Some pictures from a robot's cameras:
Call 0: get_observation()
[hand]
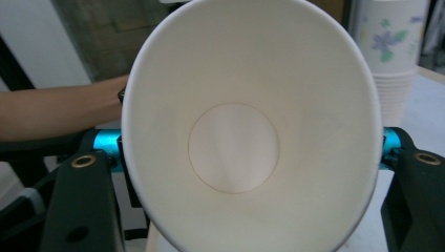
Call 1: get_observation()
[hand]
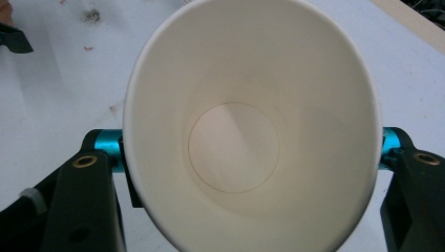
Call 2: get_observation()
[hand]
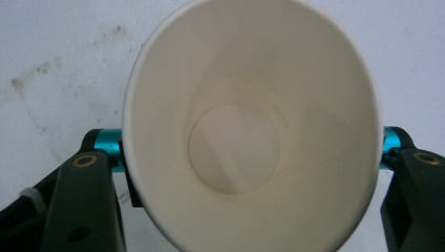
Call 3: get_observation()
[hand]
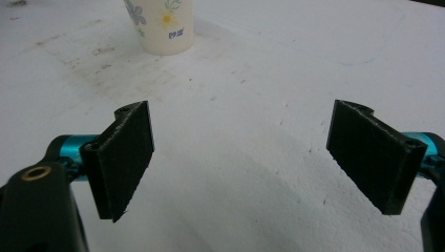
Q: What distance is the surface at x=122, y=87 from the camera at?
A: 18.7 cm.
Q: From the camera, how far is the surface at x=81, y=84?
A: 19.1 cm.
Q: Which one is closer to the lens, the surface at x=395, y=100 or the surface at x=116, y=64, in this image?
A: The surface at x=395, y=100.
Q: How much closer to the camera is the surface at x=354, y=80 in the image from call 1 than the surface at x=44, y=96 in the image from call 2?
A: 5.8 cm.
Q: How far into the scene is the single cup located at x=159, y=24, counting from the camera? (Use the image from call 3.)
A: 19.4 cm.
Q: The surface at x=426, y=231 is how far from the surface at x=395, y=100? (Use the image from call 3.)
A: 14.1 cm.
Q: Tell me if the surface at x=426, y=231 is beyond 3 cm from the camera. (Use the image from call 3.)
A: Yes.
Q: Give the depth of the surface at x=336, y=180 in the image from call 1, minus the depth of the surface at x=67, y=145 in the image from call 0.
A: -32.8 cm.
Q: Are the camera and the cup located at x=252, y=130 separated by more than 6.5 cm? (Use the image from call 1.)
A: Yes.
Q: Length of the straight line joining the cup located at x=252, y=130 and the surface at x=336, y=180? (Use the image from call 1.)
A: 5.0 cm.
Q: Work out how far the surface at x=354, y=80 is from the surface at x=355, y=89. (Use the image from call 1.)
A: 0.3 cm.
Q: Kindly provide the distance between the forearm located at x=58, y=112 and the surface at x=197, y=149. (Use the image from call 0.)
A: 36.5 cm.
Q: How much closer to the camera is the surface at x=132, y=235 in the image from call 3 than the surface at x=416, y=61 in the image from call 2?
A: 4.5 cm.
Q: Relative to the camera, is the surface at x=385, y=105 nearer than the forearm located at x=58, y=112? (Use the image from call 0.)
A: Yes.
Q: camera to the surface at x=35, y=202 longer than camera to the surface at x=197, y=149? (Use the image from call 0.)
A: No.
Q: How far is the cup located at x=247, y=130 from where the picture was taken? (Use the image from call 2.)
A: 10.9 cm.
